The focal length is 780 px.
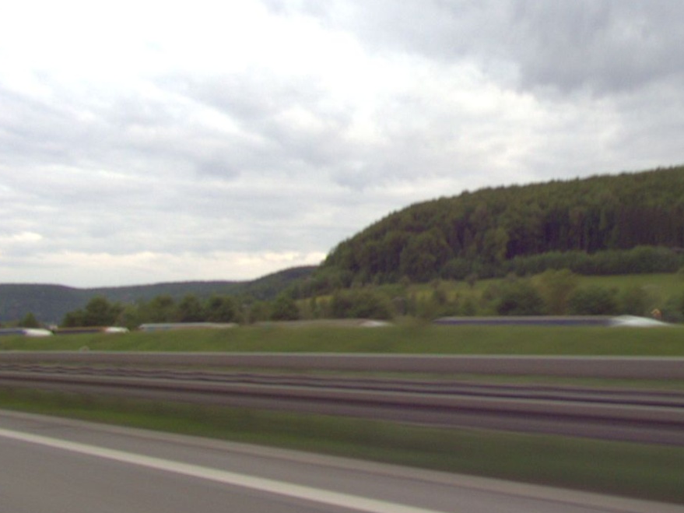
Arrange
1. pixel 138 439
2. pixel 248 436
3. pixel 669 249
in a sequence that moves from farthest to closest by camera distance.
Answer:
pixel 669 249 > pixel 138 439 > pixel 248 436

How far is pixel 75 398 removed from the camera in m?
16.1

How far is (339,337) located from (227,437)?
107ft

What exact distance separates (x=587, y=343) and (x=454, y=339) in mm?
7637

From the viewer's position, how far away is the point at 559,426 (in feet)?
22.8

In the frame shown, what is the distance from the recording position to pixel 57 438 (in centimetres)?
1265

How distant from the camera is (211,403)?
37.5 feet

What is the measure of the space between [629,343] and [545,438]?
24.4 meters

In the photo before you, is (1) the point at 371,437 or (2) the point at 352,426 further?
(2) the point at 352,426

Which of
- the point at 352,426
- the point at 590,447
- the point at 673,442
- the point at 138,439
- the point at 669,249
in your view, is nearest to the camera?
the point at 673,442

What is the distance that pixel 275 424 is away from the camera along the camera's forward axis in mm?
11132

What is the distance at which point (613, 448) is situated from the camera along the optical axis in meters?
7.16

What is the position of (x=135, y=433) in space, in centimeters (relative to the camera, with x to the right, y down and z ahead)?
(-314, 267, 1236)

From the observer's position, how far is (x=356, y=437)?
32.9 feet

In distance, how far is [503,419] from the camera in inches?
296

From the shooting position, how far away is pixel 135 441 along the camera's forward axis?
11973 millimetres

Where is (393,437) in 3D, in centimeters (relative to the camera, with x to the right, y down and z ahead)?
(65, 222, 964)

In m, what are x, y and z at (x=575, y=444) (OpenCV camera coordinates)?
(2.59, 2.03, 8.24)

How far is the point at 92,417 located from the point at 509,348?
22906 millimetres

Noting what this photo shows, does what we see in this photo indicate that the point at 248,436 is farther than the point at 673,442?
Yes

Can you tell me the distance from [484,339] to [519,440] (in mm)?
27508

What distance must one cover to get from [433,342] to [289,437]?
90.7ft

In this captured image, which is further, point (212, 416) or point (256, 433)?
point (212, 416)
